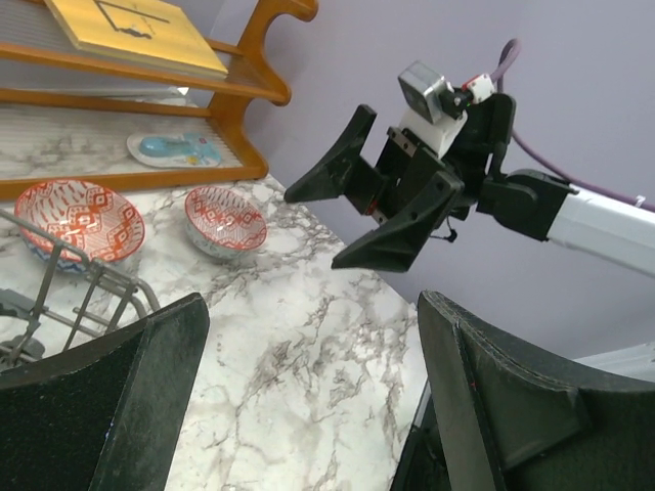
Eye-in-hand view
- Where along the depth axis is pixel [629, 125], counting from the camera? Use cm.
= 58.1
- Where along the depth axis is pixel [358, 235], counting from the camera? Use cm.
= 80.3
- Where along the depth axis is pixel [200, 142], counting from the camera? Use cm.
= 71.5
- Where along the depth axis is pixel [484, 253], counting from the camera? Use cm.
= 73.5
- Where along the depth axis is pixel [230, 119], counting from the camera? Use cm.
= 76.7
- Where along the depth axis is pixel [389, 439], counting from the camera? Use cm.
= 52.7
